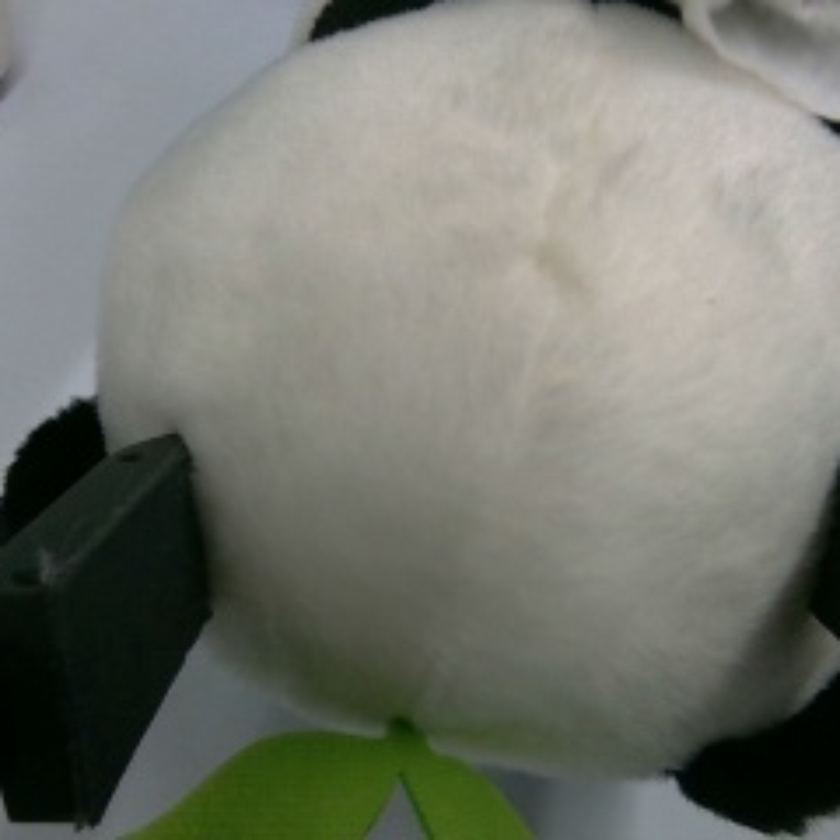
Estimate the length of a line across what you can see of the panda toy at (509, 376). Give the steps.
True size ≈ 9.7 cm
Endpoints: (138, 190), (817, 530)
Apparent size = √((817 - 138)² + (530 - 190)²) = 759 px
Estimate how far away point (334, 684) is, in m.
0.096
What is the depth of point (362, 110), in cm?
9.4
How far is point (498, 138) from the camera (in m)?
0.091
